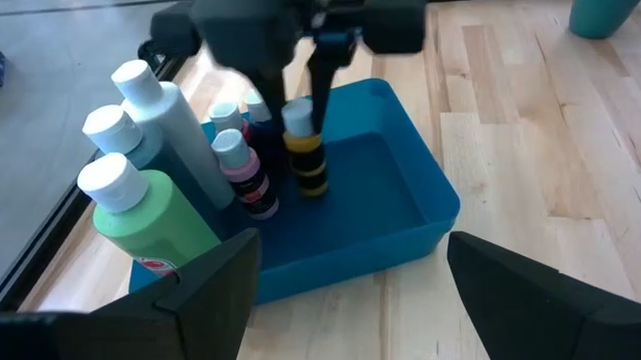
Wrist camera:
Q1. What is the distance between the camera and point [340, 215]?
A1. 0.332 meters

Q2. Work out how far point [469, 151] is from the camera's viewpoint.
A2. 0.359 meters

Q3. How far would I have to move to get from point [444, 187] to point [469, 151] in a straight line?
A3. 0.121 meters

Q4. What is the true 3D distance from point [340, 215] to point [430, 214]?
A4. 0.086 meters

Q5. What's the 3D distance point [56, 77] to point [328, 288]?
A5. 2.995 meters

